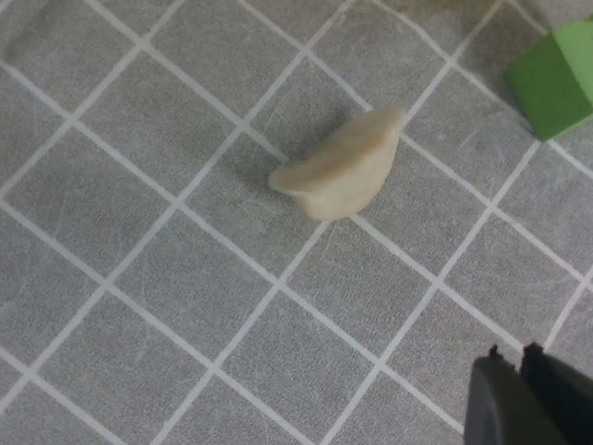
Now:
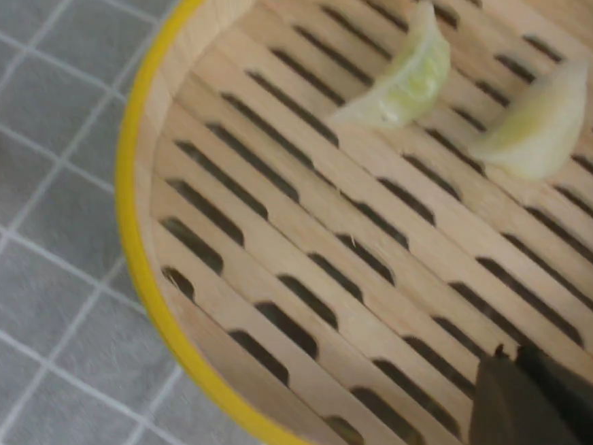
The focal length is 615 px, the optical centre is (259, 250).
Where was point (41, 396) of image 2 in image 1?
out of view
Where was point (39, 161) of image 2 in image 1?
out of view
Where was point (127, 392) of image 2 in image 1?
out of view
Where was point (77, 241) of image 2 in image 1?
out of view
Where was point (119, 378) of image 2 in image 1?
out of view
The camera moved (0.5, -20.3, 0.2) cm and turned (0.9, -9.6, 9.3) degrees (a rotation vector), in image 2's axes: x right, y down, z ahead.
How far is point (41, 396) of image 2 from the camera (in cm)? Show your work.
Same point in image 1: out of view, so can't triangulate
Estimated depth ≈ 26.3 cm
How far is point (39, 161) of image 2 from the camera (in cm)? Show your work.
Same point in image 1: out of view, so can't triangulate
Estimated depth ≈ 28.6 cm
